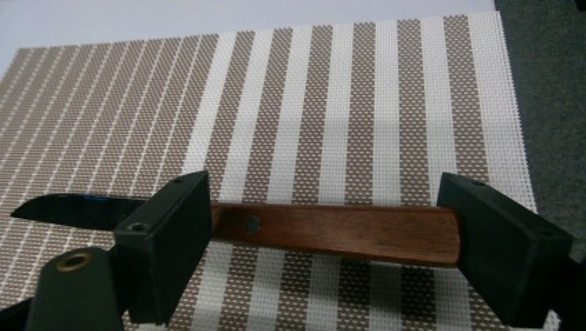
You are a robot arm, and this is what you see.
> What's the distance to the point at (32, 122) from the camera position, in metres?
0.179 m
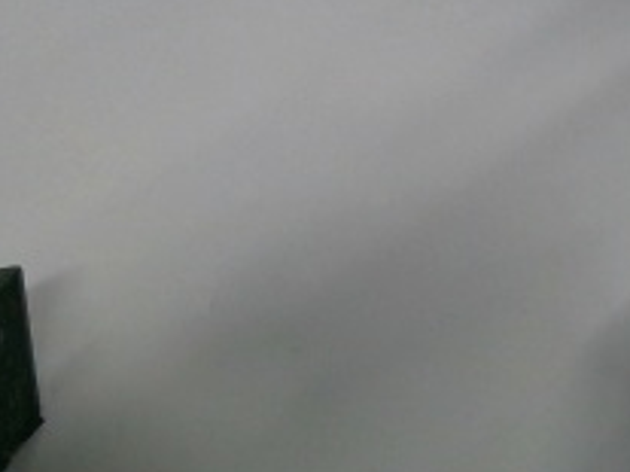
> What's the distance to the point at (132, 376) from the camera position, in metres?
0.130 m
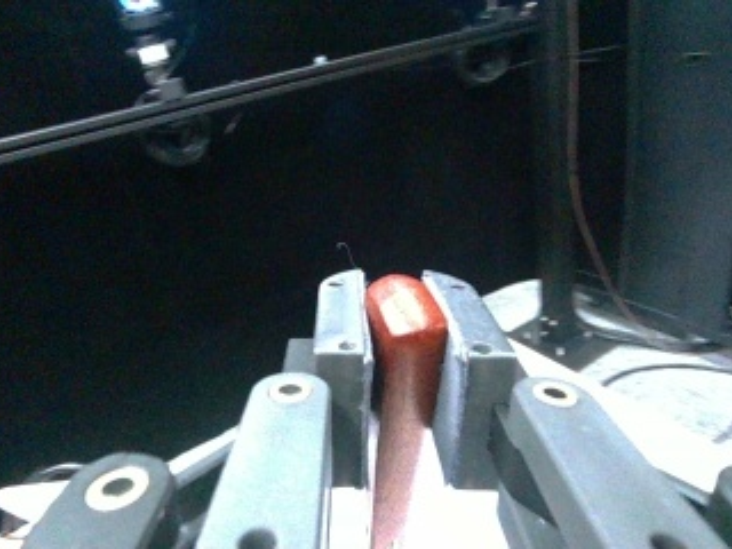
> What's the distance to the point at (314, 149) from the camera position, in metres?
1.089 m
